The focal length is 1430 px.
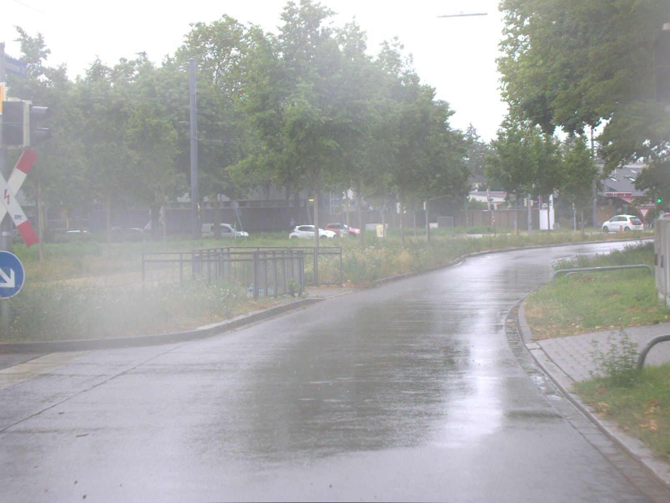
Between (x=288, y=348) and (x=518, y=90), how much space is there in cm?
4497

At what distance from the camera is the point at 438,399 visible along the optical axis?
1269 cm

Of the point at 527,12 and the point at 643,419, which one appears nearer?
the point at 643,419

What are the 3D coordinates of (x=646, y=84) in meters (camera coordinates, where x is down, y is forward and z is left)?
(-4.53, 39.39, -8.54)

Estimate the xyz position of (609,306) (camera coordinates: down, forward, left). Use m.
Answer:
(0.85, 22.30, -4.26)

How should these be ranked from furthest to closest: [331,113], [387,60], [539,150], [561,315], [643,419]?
[539,150]
[387,60]
[331,113]
[561,315]
[643,419]

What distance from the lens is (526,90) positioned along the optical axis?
62.1 metres

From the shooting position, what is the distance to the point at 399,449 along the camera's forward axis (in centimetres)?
973

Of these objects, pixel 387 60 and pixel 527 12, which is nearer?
pixel 387 60

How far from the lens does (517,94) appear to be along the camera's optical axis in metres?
61.5

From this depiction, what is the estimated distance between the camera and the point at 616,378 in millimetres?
12349

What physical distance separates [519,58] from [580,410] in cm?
5130

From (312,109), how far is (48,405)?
1818cm

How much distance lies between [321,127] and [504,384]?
2258cm

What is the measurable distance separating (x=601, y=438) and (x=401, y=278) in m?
26.0

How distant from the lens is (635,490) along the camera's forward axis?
8272 mm

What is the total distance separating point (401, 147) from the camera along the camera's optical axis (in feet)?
144

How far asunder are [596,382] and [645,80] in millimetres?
28315

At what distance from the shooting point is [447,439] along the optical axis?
10218mm

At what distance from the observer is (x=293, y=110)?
3728 centimetres

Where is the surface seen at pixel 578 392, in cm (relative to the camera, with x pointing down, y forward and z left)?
(123, 1268, -215)

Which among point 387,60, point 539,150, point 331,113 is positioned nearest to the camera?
point 331,113

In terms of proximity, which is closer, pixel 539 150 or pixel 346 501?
pixel 346 501
